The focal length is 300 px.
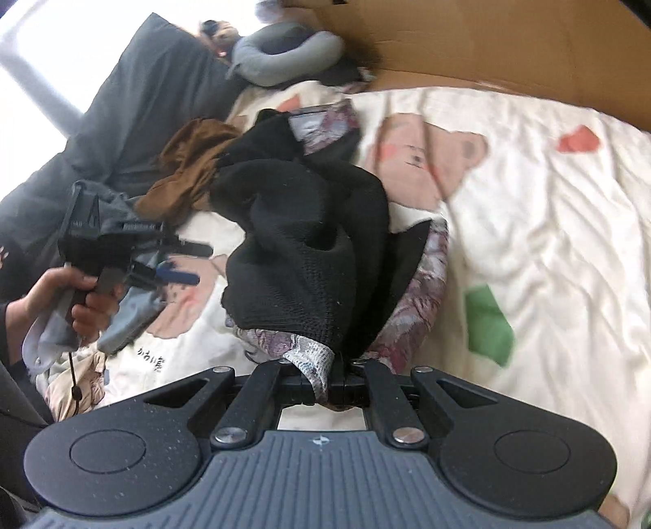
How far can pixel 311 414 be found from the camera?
257 mm

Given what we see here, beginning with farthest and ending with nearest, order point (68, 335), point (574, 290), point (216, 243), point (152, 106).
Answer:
point (152, 106) > point (216, 243) > point (68, 335) > point (574, 290)

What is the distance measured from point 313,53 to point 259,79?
0.150m

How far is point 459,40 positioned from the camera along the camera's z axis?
0.381m

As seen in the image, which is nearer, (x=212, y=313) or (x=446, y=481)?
(x=446, y=481)

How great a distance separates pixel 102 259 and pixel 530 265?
1.334 ft

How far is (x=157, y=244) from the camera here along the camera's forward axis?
28.2 centimetres

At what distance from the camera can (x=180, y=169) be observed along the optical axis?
62.1 cm

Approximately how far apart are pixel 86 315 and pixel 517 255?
426 millimetres

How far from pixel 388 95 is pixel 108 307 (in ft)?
1.838

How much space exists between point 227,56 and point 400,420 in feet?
3.087

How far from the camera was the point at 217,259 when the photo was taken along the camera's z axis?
475mm

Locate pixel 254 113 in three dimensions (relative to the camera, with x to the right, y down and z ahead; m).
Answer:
(-0.166, -0.398, 0.643)

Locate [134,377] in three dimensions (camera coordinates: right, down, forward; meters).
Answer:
(-0.329, 0.172, 0.432)

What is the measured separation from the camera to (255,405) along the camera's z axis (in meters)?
0.069

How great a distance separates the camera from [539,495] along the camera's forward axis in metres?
0.032

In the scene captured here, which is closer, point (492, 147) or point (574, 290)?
point (574, 290)

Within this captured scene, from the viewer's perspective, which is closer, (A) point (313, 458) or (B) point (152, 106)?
(A) point (313, 458)

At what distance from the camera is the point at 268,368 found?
0.308 ft

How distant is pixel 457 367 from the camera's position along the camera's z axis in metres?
0.217

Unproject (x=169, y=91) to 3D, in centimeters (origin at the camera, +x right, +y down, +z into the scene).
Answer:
(-40.4, -49.3, 61.1)

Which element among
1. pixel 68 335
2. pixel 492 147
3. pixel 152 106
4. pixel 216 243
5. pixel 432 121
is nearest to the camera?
pixel 68 335

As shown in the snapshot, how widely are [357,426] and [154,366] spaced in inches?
14.14
